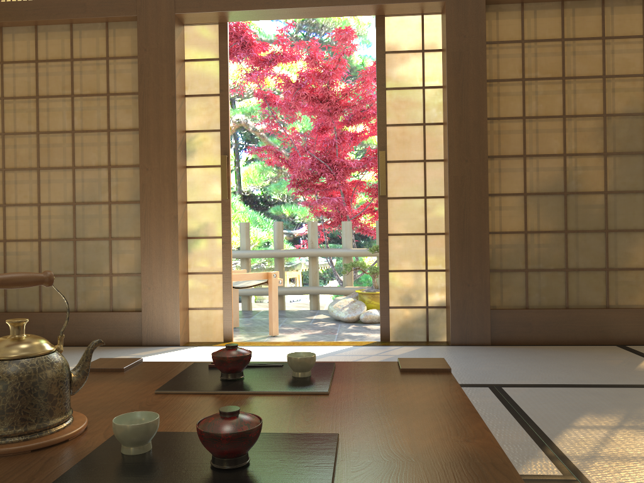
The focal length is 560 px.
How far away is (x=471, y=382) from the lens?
2.66m

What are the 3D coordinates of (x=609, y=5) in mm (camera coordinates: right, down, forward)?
(1860, -1526, 3613)

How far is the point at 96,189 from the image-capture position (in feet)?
12.7

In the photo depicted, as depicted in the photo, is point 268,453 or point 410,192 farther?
point 410,192

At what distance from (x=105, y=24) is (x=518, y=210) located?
3083 millimetres

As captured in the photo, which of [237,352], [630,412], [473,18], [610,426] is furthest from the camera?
[473,18]

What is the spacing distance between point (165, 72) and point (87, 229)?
120 centimetres

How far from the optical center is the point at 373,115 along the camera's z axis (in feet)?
22.6

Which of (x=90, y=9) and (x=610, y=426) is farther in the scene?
(x=90, y=9)

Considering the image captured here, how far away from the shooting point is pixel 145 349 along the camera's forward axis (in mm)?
3592

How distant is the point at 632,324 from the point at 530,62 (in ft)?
5.94

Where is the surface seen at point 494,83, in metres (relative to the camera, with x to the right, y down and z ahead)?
(1.14, -1.04, 3.67)

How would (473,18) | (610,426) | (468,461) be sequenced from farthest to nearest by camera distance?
1. (473,18)
2. (610,426)
3. (468,461)

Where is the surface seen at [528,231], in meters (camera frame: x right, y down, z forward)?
(1.35, -0.07, 3.65)

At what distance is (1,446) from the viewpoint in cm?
92

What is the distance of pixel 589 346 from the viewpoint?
3.47 metres

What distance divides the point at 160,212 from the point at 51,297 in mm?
1009

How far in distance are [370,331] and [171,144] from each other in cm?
231

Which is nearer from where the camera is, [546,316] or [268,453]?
[268,453]

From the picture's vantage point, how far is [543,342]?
360cm

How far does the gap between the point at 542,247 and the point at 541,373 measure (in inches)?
43.5

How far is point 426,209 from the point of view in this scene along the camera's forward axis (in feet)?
12.5

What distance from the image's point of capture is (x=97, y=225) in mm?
3866
